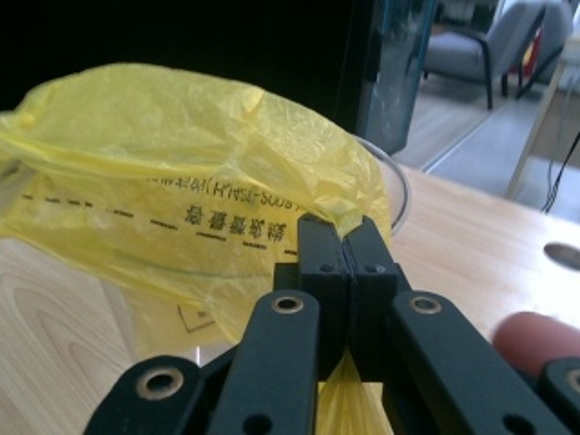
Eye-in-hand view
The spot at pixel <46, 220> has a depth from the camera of 14.3 cm.
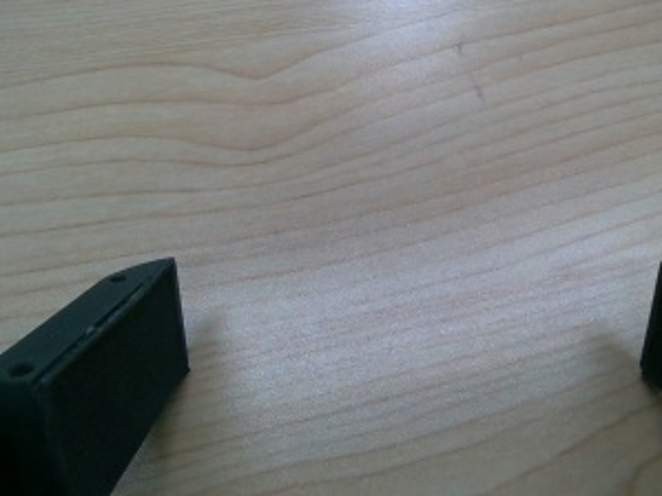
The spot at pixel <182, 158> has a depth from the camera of 12.1 cm.
